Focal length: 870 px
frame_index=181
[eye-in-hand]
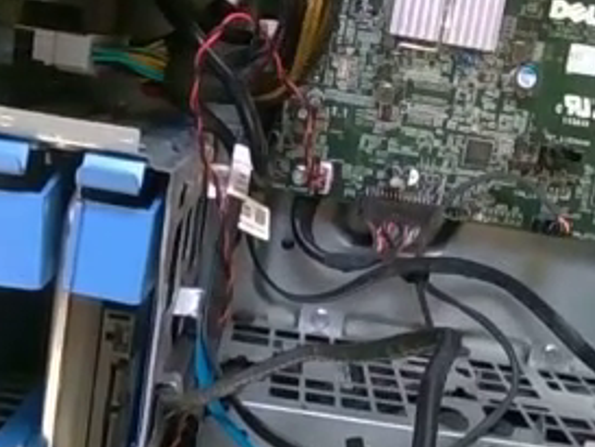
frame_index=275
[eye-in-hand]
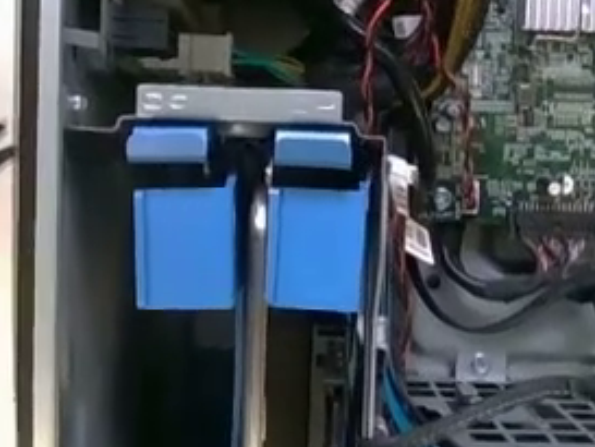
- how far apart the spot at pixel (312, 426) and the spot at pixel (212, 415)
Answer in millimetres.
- Looks like 127 mm.
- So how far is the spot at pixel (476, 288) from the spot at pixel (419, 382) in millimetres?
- Just about 43 mm.
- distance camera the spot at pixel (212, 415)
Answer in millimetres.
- It's roughly 314 mm from the lens.
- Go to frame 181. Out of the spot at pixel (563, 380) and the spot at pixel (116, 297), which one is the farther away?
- I'd go with the spot at pixel (563, 380).
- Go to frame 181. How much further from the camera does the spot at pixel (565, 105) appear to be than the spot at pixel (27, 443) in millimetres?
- It's 75 mm deeper.
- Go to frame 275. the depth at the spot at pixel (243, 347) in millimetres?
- Around 195 mm.
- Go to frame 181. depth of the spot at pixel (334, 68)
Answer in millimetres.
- The depth is 357 mm.
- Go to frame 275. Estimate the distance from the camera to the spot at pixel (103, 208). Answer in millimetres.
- Its depth is about 202 mm.
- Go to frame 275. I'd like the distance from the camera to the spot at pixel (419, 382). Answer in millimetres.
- Around 331 mm.
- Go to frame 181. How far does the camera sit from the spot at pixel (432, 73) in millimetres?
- I'd say 358 mm.
